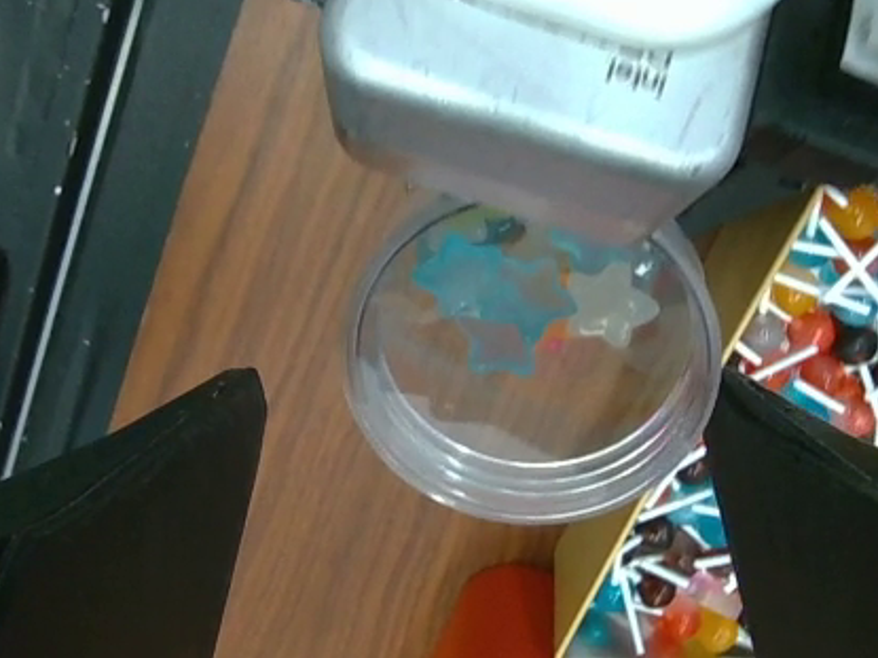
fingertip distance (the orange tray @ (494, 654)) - 15.8cm
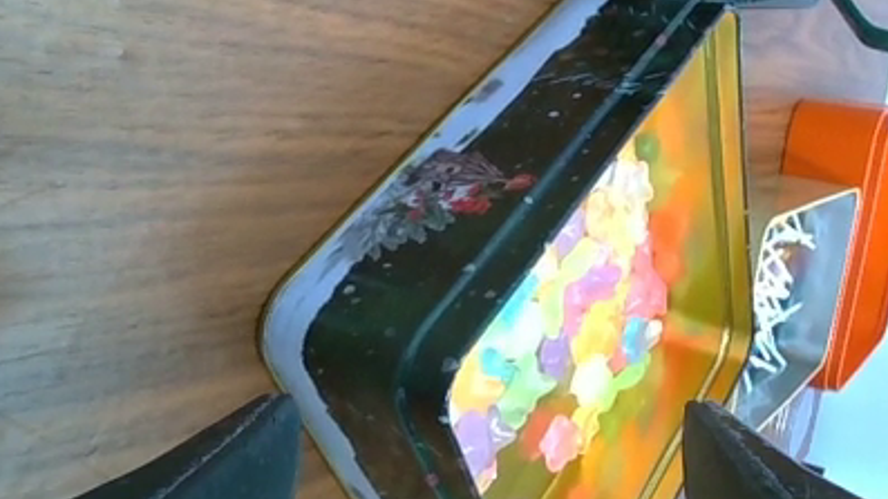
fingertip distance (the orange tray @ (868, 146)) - 43.6cm
